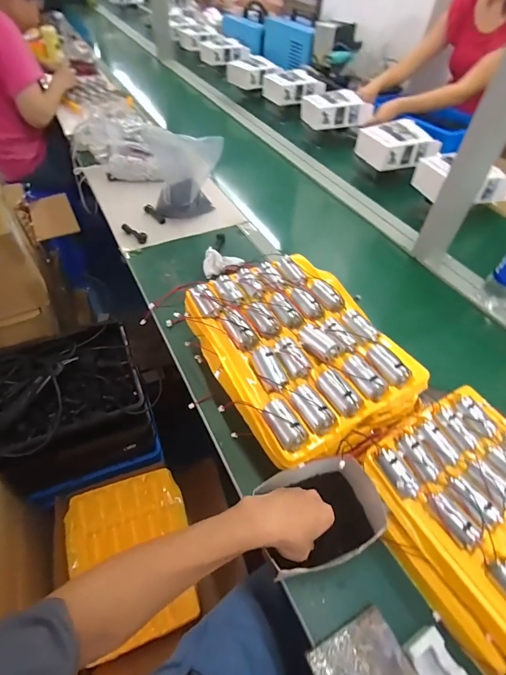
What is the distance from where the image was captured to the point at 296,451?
1.418 feet

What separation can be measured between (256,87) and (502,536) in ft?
5.823

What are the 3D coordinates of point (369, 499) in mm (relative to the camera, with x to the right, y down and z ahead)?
(147, 205, 444)

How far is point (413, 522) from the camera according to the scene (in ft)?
1.446

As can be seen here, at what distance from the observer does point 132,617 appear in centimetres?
31.0

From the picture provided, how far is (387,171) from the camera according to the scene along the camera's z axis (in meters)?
1.065

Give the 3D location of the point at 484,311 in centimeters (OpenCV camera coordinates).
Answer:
(50.6, -5.6, 76.8)

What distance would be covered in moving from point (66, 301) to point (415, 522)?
140.9 cm

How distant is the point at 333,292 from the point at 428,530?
35.8 centimetres

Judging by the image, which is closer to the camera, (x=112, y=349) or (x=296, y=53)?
(x=112, y=349)

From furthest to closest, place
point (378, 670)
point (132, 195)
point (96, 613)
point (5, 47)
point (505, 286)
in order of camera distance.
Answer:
point (5, 47)
point (132, 195)
point (505, 286)
point (378, 670)
point (96, 613)

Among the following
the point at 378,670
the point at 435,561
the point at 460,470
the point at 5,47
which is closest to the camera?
the point at 378,670

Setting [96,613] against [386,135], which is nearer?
[96,613]

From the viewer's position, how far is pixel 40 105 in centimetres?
135.3

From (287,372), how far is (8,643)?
0.365 m

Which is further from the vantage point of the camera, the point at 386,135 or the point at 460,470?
the point at 386,135

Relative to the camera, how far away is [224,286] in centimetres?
58.4

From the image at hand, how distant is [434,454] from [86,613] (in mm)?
443

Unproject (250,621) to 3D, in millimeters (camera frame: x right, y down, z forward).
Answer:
(-4, 430, 531)

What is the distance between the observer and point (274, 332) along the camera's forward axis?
1.766 feet

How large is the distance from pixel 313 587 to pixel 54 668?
11.49 inches

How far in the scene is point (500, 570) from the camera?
396mm

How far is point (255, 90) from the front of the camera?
1564mm
